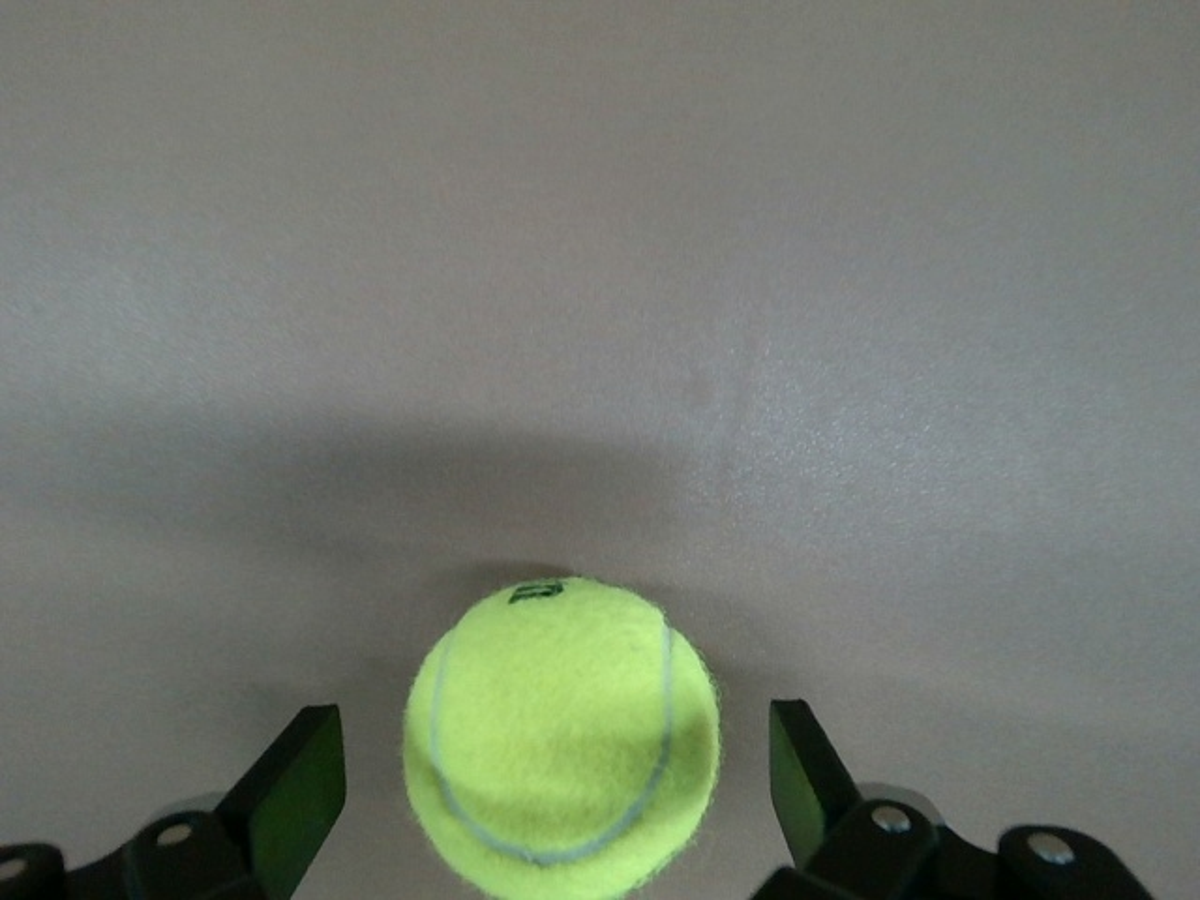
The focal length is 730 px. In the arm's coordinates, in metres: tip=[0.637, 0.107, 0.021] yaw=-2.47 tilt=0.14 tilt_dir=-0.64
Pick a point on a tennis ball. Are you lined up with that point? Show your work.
Tennis ball: at (559, 754)
Where the gripper would land: (556, 717)
Offset right in the image ≈ 0.003 m
Offset up in the image ≈ 0.004 m
Image right, in the arm's axes = (cos(yaw), sin(yaw)) = (cos(-2.47), sin(-2.47)) = (-0.783, -0.622)
Image up, in the arm's axes = (-sin(yaw), cos(yaw)) = (0.622, -0.783)
Move = offset right × image right + offset up × image up = 0.003 × (-0.783, -0.622) + 0.004 × (0.622, -0.783) = (0.000, -0.005) m
New position = tip + move = (0.637, 0.107) + (0.000, -0.005) = (0.637, 0.102) m
Distance to move = √(0.000² + (-0.005)²) = 0.005 m
Lined up (within 0.02 m)? 0.005 < 0.02, so yes
